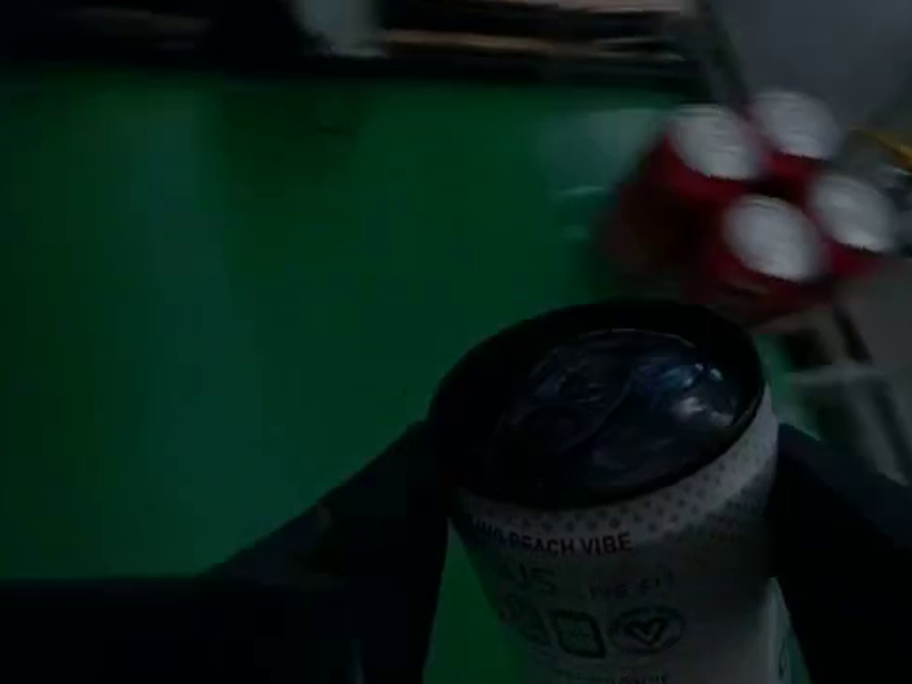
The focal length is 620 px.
[INFO] required lateral move for the red cans located at column 759, row 209: right
[INFO] the white-and-silver soda can located at column 614, row 504 from gripper fingertips: 0.029 meters
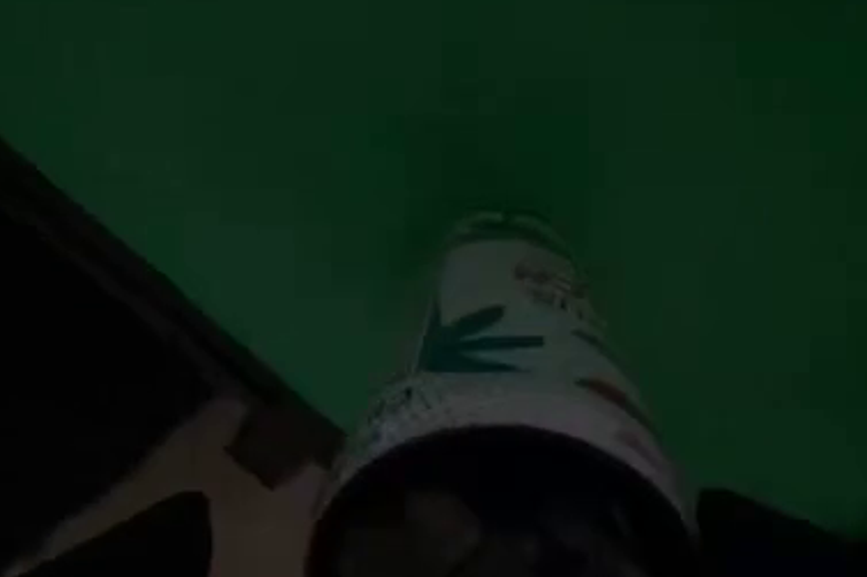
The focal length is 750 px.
[INFO] the silver soda can located at column 507, row 463 from gripper fingertips: 0.012 meters
